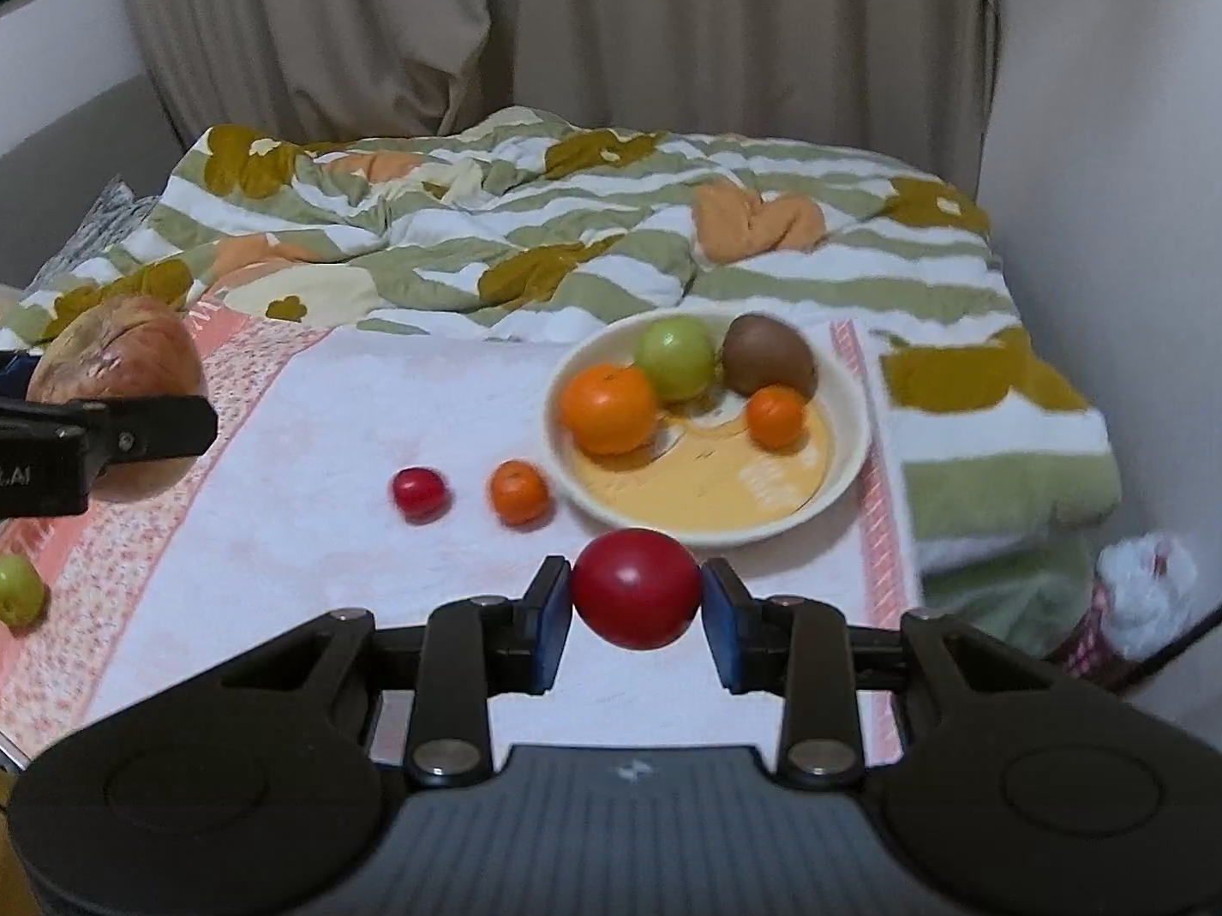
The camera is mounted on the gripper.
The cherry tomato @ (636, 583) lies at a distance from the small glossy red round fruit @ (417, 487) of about 260 mm.
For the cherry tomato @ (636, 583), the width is 29 mm.
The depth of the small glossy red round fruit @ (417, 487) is 361 mm.
